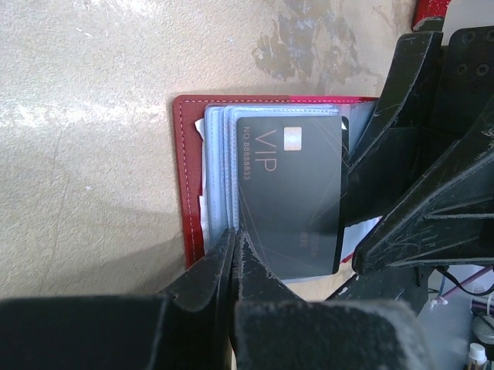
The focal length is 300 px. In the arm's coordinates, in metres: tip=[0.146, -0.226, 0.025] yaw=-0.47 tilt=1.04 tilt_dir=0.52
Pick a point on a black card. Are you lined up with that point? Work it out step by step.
Black card: pixel (292, 157)
Going straight down, the gripper lands at: (216, 232)
Gap right in the picture ≈ 0.016 m
Gap up in the picture ≈ 0.039 m
Picture right, in the arm's axes = (cos(yaw), sin(yaw)) = (cos(-0.47), sin(-0.47)) = (0.892, -0.453)
Picture up, in the arm's axes = (-sin(yaw), cos(yaw)) = (0.453, 0.892)
Move = gap right · picture right + gap up · picture up = 0.016 · (0.892, -0.453) + 0.039 · (0.453, 0.892) = (0.032, 0.028) m
Target = tip + move = (0.146, -0.226) + (0.032, 0.028) = (0.178, -0.198) m
Length of the move = √(0.032² + 0.028²) = 0.043 m
Lined up (within 0.02 m)? 0.043 ≥ 0.02, so no
